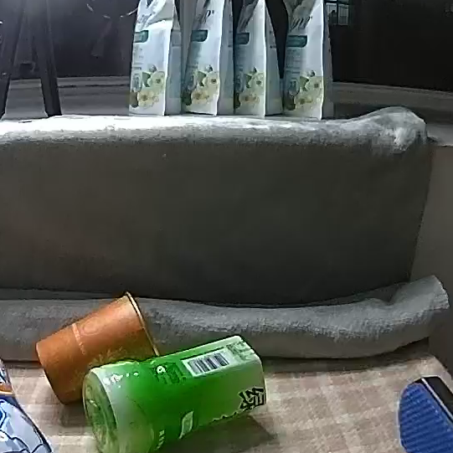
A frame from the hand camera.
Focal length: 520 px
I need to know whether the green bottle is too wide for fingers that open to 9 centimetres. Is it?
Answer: No.
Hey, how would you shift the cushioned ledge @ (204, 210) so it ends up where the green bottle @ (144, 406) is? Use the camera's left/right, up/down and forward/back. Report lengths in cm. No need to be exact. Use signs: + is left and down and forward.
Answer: (4, 12, -15)
